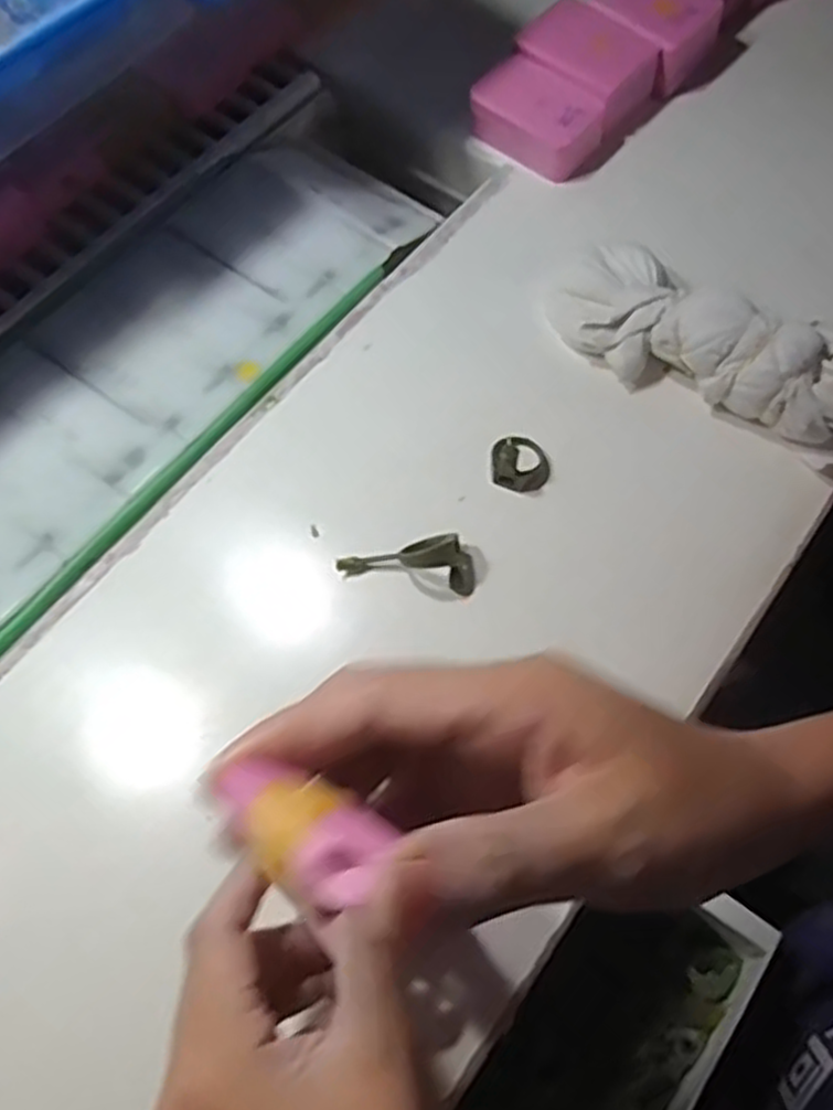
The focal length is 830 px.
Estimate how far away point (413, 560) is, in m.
0.364
